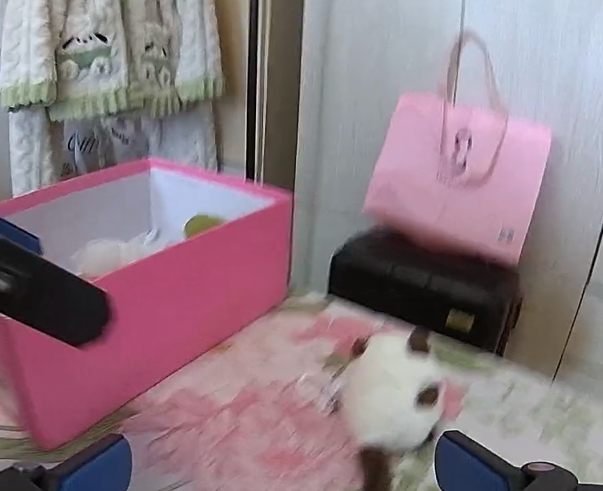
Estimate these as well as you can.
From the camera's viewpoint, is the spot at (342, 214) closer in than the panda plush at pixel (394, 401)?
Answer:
No
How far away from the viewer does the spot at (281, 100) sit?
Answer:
It's 136.3 cm away.
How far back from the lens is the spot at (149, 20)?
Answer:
110.0 cm or so.
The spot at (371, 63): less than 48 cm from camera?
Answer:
No
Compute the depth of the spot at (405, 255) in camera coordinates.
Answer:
The depth is 95.1 cm.
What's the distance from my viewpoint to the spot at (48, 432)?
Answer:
28.8 cm or so.
